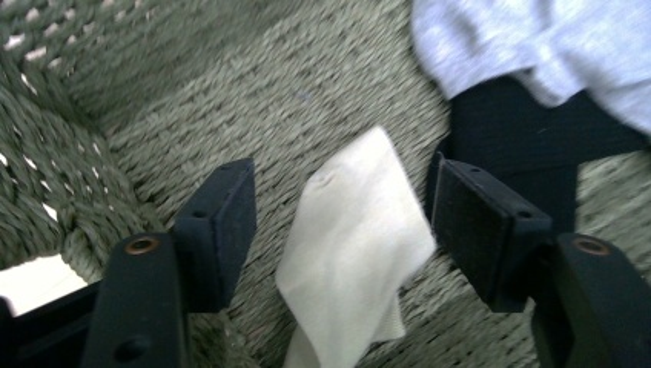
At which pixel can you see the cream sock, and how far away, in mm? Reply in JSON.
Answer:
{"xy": [356, 246], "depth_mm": 148}

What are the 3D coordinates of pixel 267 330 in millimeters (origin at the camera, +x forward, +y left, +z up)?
(167, 29, -74)

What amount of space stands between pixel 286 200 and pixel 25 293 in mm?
140

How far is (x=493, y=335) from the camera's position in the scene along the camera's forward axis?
0.17m

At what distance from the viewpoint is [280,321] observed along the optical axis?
0.550ft

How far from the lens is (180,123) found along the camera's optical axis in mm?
165

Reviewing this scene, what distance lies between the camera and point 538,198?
16.2 centimetres

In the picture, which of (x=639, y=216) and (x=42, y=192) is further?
(x=639, y=216)

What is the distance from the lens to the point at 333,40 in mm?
169

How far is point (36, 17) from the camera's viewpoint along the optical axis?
0.13 metres

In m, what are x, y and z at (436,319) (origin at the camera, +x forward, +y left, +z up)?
(0.171, -0.057, -0.070)

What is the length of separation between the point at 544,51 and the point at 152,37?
18.6cm

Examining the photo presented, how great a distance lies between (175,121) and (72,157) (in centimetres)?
4.8

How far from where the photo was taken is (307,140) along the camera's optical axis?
0.17m

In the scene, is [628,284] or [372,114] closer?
[628,284]

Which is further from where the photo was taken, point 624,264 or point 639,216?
point 639,216

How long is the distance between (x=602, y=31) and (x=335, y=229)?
0.499ft

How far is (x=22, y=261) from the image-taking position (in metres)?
0.08
